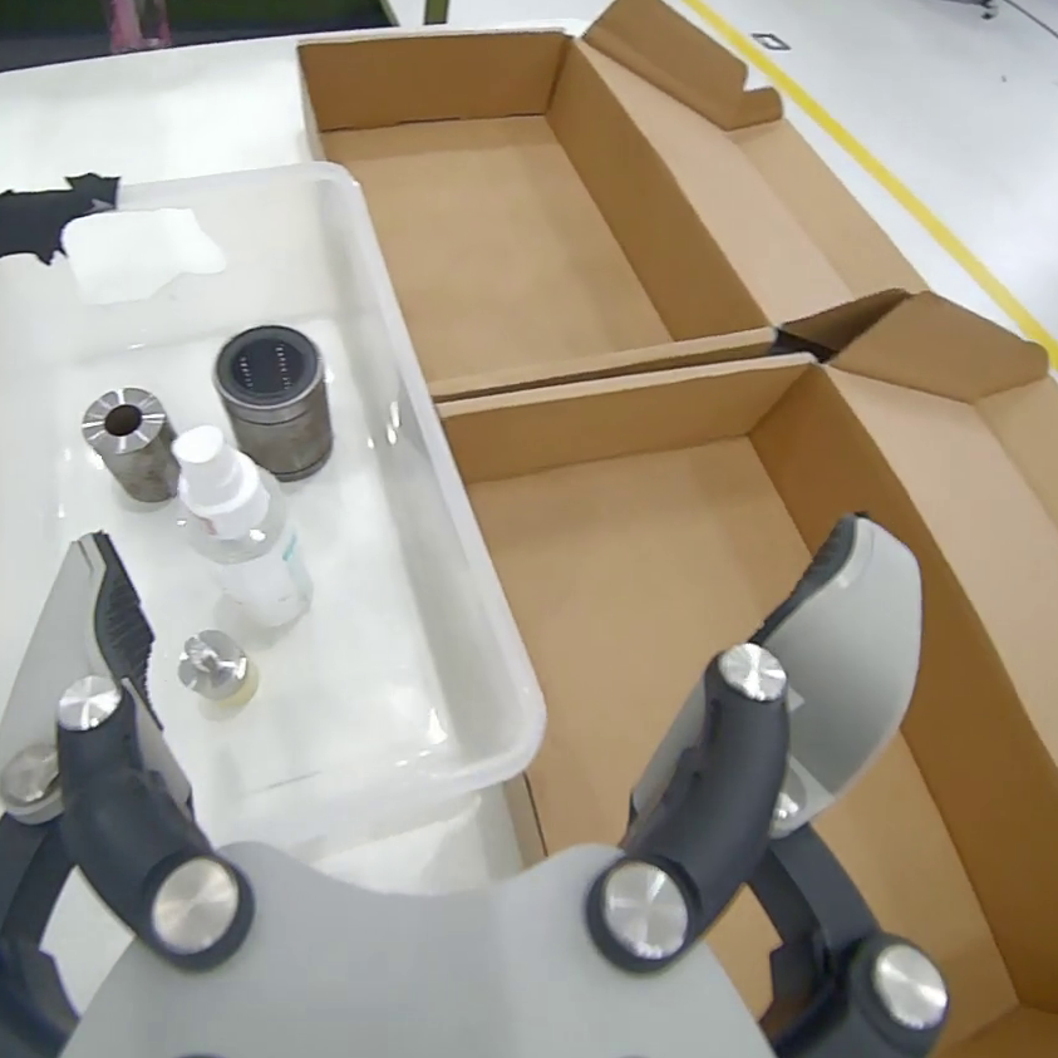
the small metal stud grip opening (millimeters): 28
the grey metal bushing or the small white spray bottle in front: small white spray bottle
more remote of the small metal stud and the black scrap: black scrap
